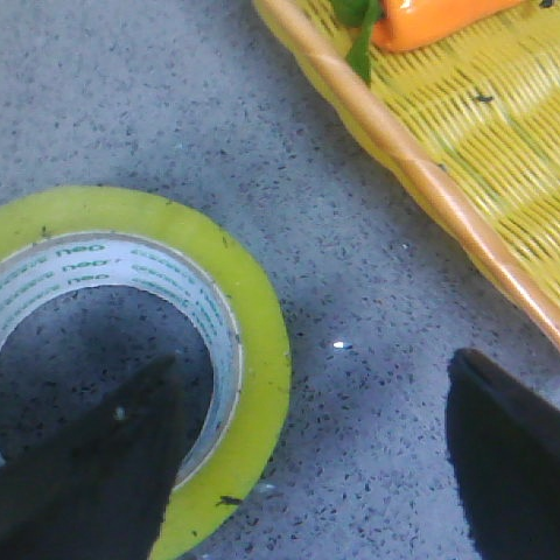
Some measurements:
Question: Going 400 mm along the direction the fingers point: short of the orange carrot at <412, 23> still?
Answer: no

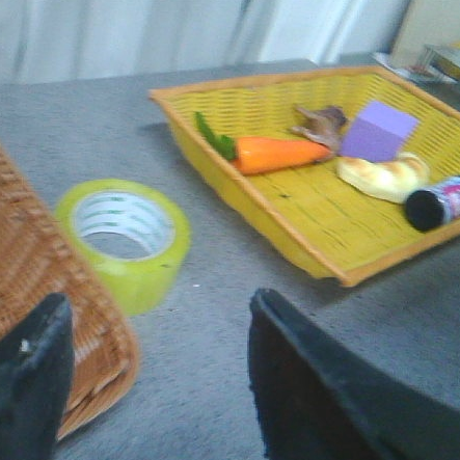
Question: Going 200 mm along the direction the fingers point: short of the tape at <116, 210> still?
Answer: yes

